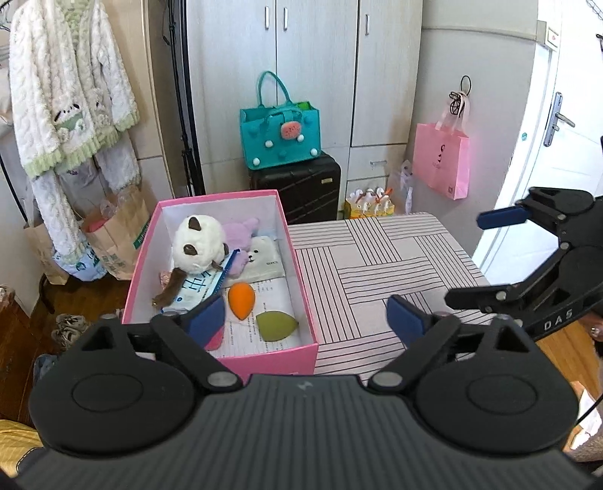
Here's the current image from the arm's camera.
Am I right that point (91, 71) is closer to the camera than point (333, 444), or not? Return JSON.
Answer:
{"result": false}
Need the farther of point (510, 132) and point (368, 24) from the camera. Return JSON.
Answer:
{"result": "point (368, 24)"}
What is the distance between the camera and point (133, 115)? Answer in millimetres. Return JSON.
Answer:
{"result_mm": 836}
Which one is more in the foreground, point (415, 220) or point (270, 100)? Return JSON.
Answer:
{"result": "point (415, 220)"}
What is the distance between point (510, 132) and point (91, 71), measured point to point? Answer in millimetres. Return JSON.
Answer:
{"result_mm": 1409}
